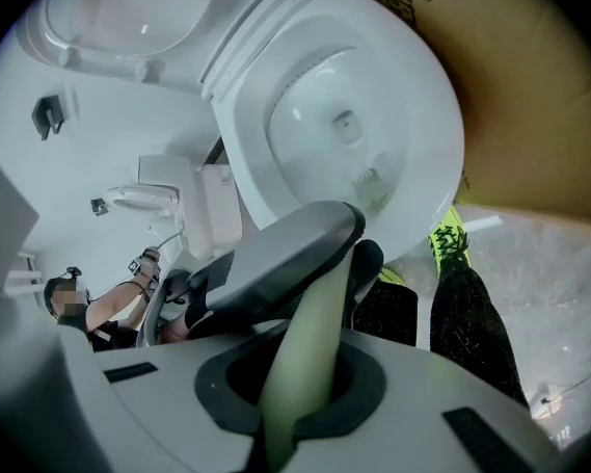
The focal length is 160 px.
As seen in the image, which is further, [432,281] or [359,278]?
[432,281]

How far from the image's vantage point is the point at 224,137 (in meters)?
0.31

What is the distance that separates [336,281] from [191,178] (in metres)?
1.12

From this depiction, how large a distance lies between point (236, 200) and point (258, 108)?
0.91 meters

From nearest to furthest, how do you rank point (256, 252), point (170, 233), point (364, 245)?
1. point (256, 252)
2. point (364, 245)
3. point (170, 233)

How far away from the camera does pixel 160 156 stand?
28.52 inches

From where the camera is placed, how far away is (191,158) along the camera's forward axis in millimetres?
1081

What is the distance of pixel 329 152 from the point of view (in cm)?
38.3

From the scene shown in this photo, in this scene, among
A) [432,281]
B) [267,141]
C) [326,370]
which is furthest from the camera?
[432,281]

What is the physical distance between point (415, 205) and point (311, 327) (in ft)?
0.51

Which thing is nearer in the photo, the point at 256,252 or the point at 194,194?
the point at 256,252

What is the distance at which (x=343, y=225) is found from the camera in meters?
0.08

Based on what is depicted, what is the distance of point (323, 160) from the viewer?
1.227 feet

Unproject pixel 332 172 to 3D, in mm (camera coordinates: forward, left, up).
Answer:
(368, -91, 159)

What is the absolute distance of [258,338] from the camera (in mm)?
72

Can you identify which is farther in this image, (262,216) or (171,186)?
(171,186)

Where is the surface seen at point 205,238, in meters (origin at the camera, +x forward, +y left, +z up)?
(0.960, 0.599, -0.010)

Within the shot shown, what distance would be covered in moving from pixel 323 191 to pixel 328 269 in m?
0.29

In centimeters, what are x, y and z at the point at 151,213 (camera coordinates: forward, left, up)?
(92.7, 107.5, 18.2)

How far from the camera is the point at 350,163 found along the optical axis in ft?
1.24

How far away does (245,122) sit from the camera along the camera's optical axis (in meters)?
0.30

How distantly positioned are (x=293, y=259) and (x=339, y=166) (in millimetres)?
367
